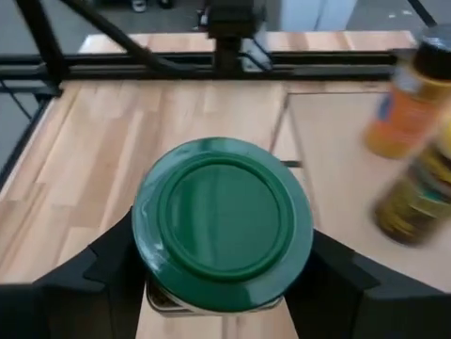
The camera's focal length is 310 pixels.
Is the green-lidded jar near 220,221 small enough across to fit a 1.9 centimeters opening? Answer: no
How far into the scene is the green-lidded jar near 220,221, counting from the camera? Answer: Roughly 0.072 meters.
